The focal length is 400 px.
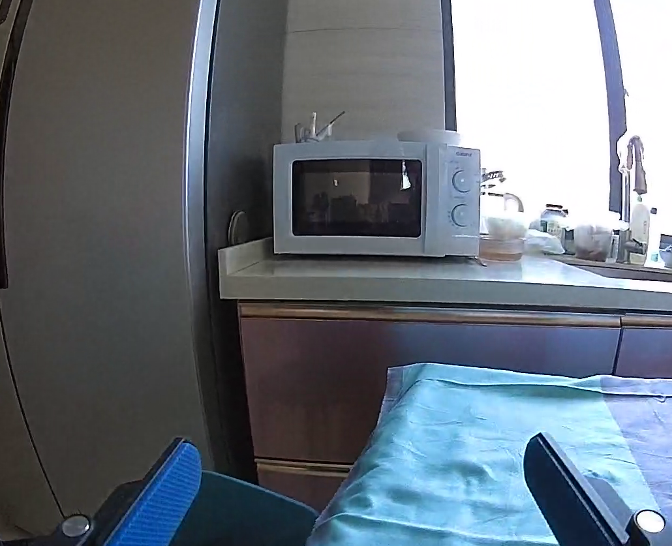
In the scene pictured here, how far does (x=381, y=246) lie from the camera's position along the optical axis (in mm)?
842

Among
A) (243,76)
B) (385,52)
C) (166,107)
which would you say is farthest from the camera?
(385,52)

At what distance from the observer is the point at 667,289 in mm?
615

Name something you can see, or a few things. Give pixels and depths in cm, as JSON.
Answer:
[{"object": "blue bin", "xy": [254, 530], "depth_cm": 31.9}]

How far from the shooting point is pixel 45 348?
0.641 m

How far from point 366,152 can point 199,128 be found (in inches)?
14.10

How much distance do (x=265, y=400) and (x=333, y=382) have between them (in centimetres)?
13.4

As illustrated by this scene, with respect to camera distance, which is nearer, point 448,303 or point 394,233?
point 448,303

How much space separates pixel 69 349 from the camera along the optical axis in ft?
2.080

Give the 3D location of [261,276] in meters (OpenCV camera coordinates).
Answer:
(-0.126, 0.004, 0.673)

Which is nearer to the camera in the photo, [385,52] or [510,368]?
[510,368]

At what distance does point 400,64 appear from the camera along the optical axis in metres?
1.124

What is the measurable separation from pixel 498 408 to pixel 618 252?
1.022 metres

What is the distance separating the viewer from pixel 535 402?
365mm

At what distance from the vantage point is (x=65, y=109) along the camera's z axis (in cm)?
56.8

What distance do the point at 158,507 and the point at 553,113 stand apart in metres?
1.520

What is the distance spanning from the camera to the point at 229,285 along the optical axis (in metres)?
0.676

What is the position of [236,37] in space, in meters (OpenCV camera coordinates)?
(-0.209, -0.493, 0.712)
